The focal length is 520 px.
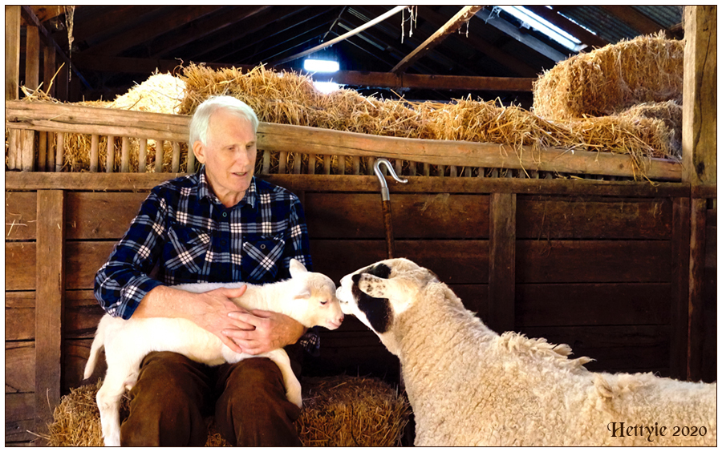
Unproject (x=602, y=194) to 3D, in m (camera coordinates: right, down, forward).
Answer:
(1.73, -0.23, 3.74)

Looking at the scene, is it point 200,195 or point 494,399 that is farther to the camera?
point 200,195

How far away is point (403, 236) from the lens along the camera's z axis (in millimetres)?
3533

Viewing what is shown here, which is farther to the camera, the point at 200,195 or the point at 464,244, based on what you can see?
the point at 464,244

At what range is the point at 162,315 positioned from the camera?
8.27 ft

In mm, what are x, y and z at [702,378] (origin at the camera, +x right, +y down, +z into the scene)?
(2466, 1104, 3781)

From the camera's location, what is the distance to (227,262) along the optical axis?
9.60 ft

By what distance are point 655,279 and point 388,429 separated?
7.63 feet

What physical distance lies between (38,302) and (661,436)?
324 centimetres

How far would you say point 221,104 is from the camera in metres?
2.89

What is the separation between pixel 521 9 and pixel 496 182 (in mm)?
5384

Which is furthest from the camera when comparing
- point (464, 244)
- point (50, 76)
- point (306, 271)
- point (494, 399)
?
point (50, 76)

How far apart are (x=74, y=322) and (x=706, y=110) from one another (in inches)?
180

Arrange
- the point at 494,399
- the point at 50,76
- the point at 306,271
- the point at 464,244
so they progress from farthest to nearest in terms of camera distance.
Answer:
the point at 50,76, the point at 464,244, the point at 306,271, the point at 494,399

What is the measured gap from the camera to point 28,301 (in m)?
3.12

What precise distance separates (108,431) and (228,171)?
142 centimetres

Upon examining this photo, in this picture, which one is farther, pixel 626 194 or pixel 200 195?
pixel 626 194

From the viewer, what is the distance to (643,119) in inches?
159

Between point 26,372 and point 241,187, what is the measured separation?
1725mm

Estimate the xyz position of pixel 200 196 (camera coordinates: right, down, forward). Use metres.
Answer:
(-0.89, -0.16, 2.91)

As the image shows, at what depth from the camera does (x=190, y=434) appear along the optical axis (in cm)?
232

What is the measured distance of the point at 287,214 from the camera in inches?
120

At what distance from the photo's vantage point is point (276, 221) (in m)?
3.02
